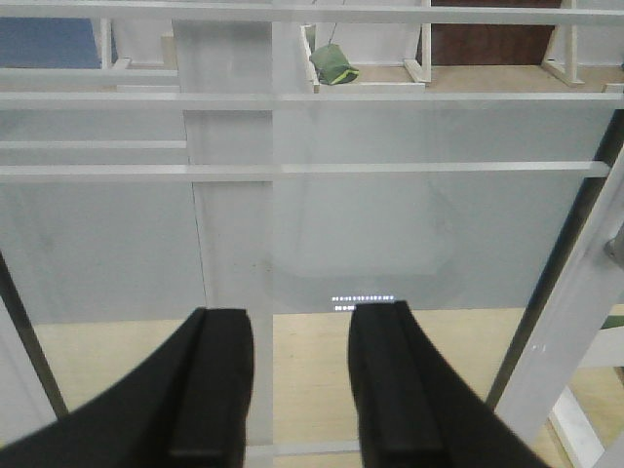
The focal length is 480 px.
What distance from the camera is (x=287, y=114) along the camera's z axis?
1.305ft

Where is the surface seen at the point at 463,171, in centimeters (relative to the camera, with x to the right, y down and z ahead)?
(14.5, -3.8, 43.2)

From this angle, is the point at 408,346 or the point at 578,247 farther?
the point at 578,247

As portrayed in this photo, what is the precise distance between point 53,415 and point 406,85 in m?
0.62

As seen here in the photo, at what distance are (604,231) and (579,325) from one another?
14.5 centimetres

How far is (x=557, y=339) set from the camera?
599 mm

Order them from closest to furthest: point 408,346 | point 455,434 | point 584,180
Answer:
point 455,434 < point 408,346 < point 584,180

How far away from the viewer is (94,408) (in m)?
0.08

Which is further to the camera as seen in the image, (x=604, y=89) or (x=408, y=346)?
(x=604, y=89)

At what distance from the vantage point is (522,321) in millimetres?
578

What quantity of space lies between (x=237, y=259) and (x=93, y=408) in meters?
0.42

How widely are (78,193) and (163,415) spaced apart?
1.349ft

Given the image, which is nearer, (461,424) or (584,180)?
(461,424)

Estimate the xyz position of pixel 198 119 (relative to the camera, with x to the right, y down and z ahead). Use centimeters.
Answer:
(-8.4, -7.7, 39.7)

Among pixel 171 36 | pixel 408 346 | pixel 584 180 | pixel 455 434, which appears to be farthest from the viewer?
pixel 584 180

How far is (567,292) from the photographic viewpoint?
21.77 inches

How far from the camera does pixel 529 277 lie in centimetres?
53.6

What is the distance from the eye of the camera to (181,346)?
0.10 m

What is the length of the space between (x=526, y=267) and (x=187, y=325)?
1.638 ft

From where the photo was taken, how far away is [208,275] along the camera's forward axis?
0.51 metres

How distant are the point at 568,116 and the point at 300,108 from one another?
228 millimetres

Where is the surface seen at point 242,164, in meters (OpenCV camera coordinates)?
(-0.051, -0.043, 0.419)

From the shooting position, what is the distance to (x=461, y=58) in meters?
0.37
